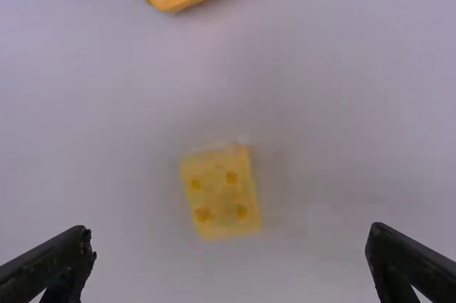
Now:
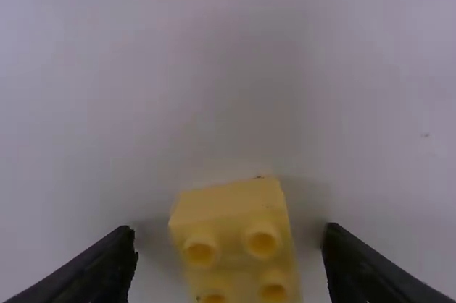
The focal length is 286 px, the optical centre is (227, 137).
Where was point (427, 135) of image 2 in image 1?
[339, 119]
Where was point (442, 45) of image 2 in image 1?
[342, 64]
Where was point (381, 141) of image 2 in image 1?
[310, 122]
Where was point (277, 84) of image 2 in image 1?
[244, 87]
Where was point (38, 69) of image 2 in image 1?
[104, 76]
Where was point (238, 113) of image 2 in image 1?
[221, 104]
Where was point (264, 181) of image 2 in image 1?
[237, 147]
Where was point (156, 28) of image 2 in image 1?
[173, 53]
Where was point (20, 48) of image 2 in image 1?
[94, 64]
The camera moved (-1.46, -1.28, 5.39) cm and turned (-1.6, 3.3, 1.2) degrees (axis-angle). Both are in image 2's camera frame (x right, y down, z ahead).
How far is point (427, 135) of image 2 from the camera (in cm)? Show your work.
Match in image 1: (339, 119)
Lens distortion: small
Without the rotation = (339, 119) rotated by (1.6, -3.3, -1.2) degrees = (320, 109)
Shift in x = 320 - 427 = -107 px
Pixels from centre = 320 - 227 = 93 px
Depth = (focal length * move right - pixels from centre * move ahead) / shift = (286 * (-1.46) - 93 * 5.39) / (-107) = (-417.56 - 501.27) / (-107) = -918.83 / (-107) = 8.6 cm
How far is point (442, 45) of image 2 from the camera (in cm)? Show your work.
Match in image 1: (342, 64)
Lens distortion: small
Without the rotation = (342, 64) rotated by (1.6, -3.3, -1.2) degrees = (322, 55)
Shift in x = 322 - 442 = -120 px
Pixels from centre = 322 - 227 = 95 px
Depth = (focal length * move right - pixels from centre * move ahead) / shift = (286 * (-1.46) - 95 * 5.39) / (-120) = (-417.56 - 512.05) / (-120) = -929.61 / (-120) = 7.7 cm
